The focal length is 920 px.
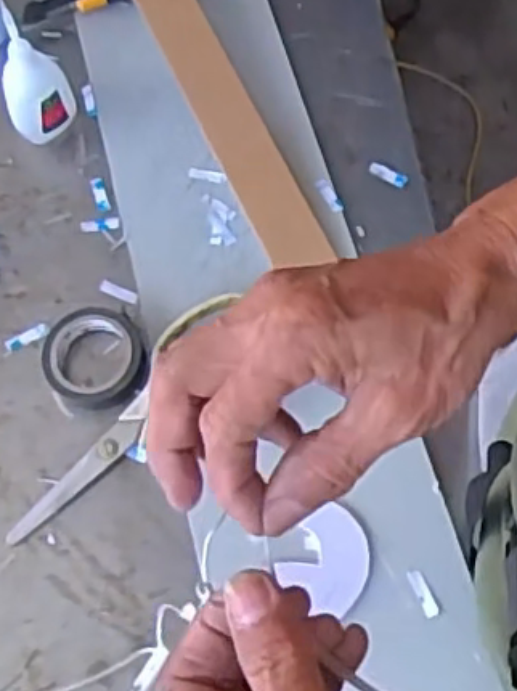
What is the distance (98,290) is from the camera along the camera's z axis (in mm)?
576

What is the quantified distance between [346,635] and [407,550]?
170 mm

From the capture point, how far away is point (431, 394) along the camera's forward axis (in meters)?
0.316

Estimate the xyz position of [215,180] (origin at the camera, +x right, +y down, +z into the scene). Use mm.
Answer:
(-28, -108, 599)

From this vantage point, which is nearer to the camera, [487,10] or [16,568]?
[16,568]

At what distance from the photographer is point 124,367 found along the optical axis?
21.88 inches

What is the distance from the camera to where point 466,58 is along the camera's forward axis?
1.520 m

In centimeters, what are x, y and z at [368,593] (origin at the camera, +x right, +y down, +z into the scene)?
(5.9, 13.2, 50.9)

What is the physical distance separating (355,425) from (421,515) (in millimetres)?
217

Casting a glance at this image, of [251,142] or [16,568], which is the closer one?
[16,568]

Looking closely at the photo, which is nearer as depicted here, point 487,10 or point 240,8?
point 240,8

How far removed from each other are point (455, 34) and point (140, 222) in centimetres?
111.7

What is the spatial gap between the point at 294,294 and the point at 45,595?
0.930ft

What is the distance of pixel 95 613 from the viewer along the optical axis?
51.3cm

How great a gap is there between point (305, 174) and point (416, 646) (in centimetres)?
29.3

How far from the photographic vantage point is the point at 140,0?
63.7cm

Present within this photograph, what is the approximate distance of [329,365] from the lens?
31.1 cm

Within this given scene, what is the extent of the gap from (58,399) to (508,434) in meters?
0.255

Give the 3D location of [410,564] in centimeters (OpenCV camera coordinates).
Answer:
(8.2, 11.8, 51.3)

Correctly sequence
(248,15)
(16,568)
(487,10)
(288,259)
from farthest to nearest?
(487,10) > (248,15) > (288,259) > (16,568)

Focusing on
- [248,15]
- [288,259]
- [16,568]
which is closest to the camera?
[16,568]

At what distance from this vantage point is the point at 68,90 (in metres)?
0.602

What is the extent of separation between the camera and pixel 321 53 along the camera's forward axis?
64.3 cm
